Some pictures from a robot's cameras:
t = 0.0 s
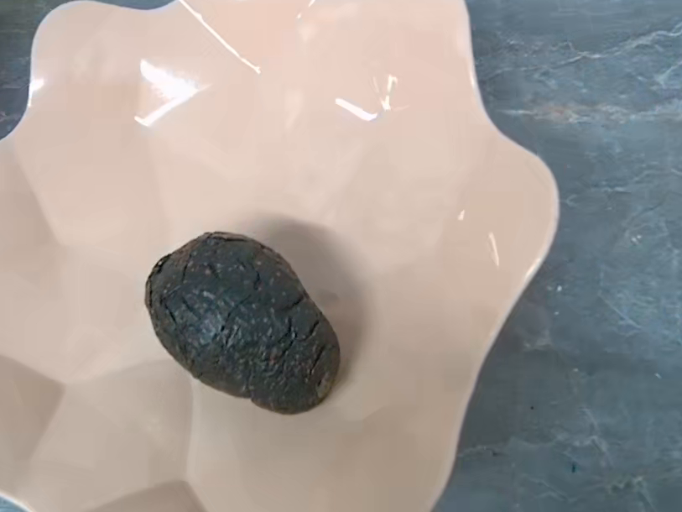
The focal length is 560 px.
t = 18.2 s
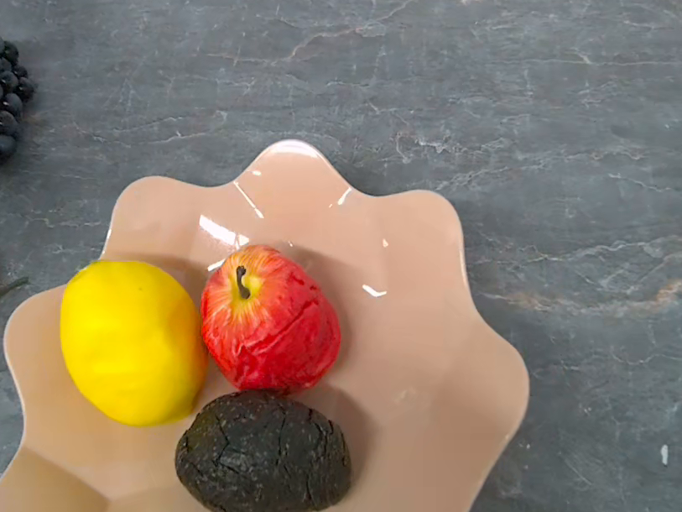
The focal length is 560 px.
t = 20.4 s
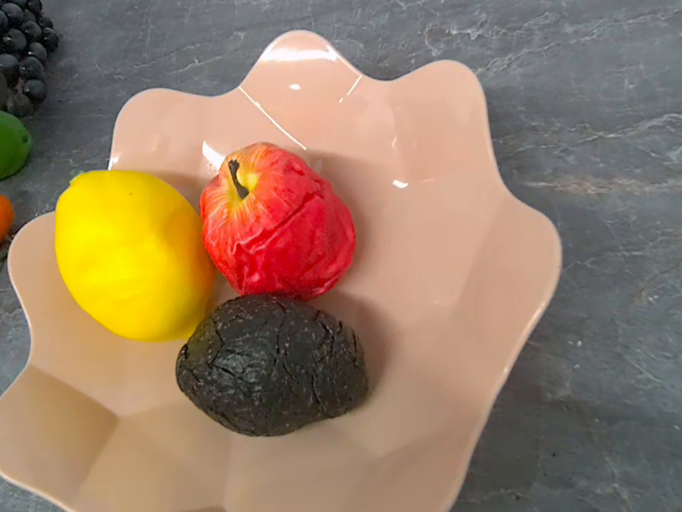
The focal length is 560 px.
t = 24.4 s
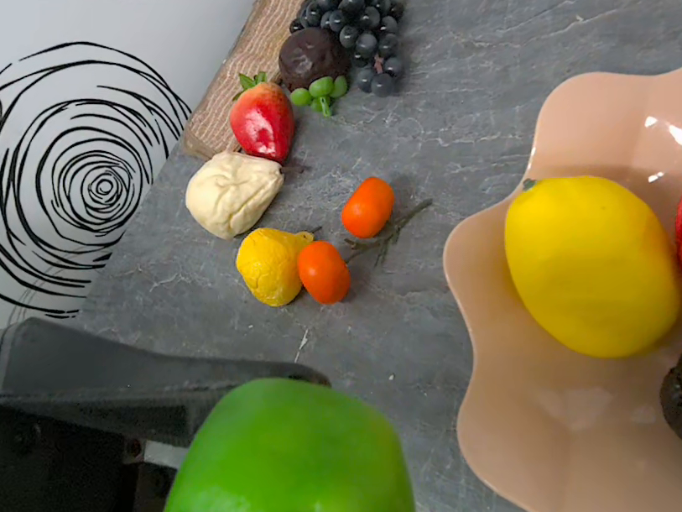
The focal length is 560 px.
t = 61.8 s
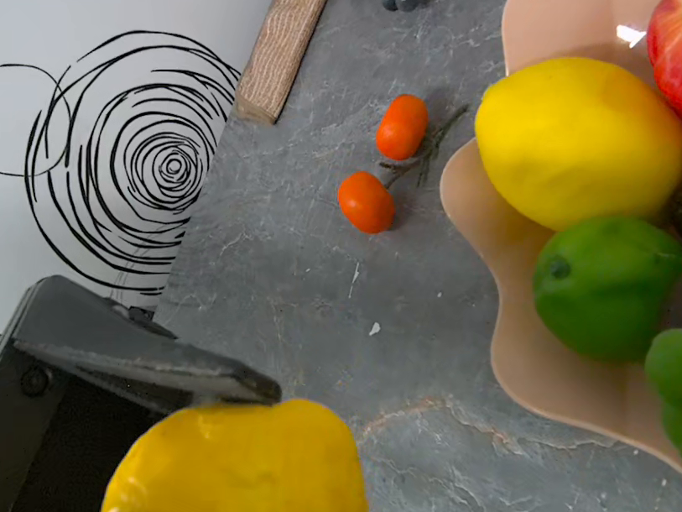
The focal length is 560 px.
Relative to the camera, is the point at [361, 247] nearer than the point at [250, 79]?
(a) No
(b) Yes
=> b
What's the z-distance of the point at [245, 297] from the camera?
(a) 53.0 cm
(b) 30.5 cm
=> a
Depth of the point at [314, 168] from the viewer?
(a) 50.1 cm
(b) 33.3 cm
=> a
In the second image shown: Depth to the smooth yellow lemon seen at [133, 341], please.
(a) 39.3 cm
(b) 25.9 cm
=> b
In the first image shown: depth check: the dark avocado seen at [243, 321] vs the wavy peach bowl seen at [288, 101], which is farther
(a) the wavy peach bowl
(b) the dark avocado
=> a
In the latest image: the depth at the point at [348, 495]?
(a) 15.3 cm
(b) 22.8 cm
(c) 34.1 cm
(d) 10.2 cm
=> d
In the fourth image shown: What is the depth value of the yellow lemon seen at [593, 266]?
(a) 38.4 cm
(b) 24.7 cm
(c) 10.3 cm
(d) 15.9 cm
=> b
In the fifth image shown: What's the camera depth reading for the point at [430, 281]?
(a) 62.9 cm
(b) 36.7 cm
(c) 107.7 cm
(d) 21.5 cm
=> b
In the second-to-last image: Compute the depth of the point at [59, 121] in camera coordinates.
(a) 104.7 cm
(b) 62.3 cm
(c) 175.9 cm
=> b
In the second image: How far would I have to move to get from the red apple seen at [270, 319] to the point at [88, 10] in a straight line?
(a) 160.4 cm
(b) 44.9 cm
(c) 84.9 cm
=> b
